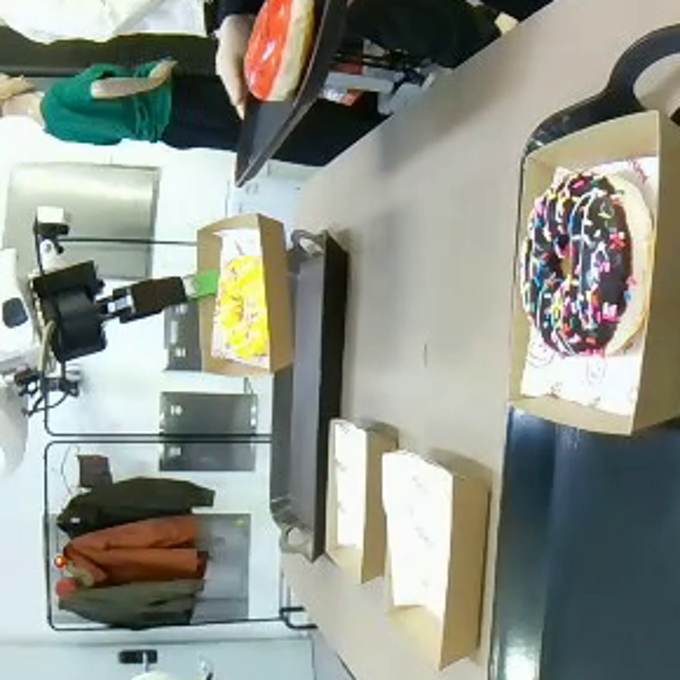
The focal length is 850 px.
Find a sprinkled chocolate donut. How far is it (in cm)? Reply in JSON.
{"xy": [580, 242], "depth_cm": 39.1}
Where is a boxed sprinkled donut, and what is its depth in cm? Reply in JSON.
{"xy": [610, 195], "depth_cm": 37.8}
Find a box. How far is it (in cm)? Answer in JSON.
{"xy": [631, 390], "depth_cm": 37.3}
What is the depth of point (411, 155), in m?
0.750
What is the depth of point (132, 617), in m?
4.125
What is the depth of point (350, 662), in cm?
93.0
